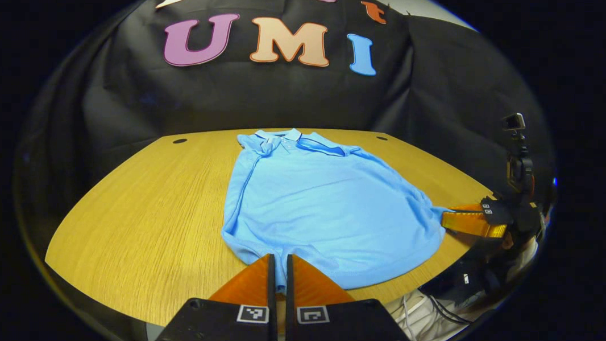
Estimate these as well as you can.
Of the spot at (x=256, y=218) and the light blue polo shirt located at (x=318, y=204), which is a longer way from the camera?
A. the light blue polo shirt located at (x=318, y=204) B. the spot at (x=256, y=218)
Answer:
A. the light blue polo shirt located at (x=318, y=204)
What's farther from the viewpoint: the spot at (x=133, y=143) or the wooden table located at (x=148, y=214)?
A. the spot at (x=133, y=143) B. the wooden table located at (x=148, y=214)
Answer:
A. the spot at (x=133, y=143)
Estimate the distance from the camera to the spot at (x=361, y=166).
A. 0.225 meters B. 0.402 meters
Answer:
B. 0.402 meters
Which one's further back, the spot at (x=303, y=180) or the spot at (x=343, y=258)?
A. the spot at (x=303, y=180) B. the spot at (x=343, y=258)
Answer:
A. the spot at (x=303, y=180)
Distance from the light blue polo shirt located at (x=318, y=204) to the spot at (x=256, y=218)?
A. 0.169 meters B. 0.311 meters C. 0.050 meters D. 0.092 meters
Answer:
D. 0.092 meters
